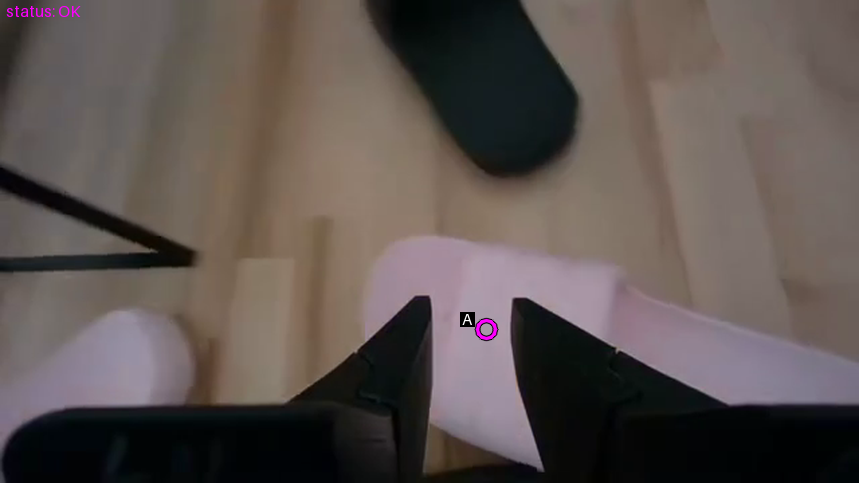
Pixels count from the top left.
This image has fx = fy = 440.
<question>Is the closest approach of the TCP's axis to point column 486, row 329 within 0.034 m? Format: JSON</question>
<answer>{"answer": false}</answer>
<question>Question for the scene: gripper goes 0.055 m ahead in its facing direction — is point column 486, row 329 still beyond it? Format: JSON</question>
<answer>{"answer": true}</answer>
